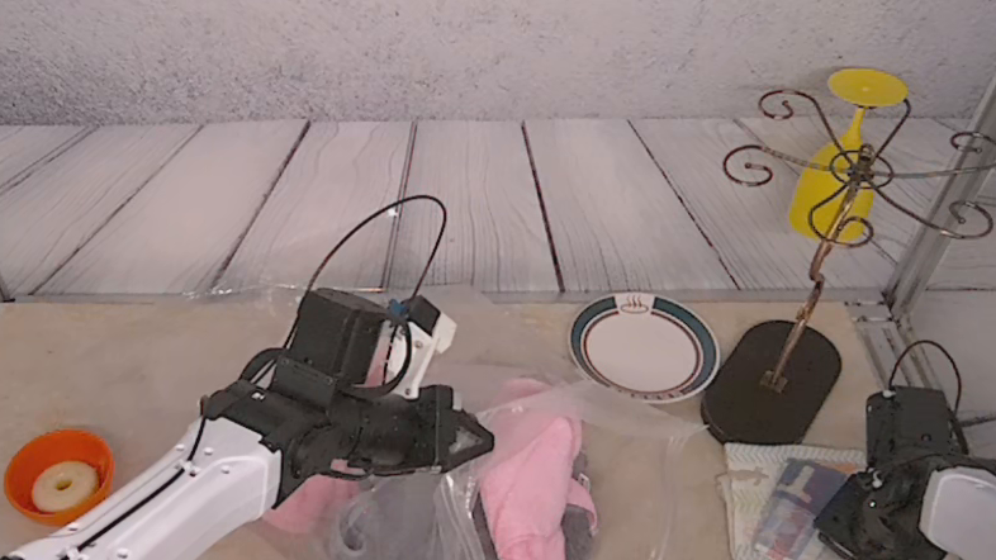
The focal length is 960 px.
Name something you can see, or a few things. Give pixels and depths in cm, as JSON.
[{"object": "metal cup stand dark base", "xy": [790, 370], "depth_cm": 111.1}, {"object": "yellow plastic goblet", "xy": [835, 194], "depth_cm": 89.2}]
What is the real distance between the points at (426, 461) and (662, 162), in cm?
57.4
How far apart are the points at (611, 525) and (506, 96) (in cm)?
47.8
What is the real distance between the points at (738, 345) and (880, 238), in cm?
24.7
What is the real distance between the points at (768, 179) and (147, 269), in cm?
76.0
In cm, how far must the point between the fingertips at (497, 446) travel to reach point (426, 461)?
10.8
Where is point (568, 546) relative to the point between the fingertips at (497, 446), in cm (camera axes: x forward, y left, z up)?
10.8, -8.1, -10.7
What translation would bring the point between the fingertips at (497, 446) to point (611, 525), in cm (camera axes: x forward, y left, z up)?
16.4, -13.6, -9.5
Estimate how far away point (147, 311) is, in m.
1.23
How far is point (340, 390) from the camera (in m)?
0.69
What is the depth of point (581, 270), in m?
1.25
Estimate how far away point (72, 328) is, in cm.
122.6
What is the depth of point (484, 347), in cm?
117.3
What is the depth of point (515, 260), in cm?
123.0
